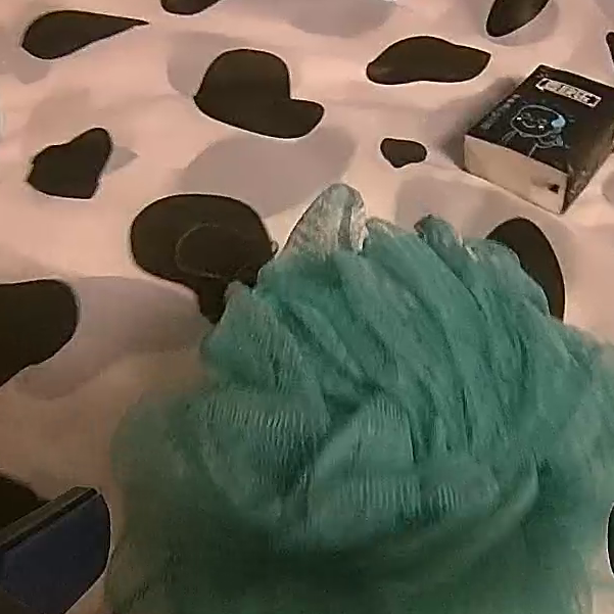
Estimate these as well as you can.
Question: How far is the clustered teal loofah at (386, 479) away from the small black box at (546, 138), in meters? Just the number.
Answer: 0.209

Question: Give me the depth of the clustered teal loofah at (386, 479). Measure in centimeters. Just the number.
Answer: 14.7

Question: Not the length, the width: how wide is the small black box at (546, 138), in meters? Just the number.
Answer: 0.053

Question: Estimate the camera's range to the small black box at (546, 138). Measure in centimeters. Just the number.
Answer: 31.1

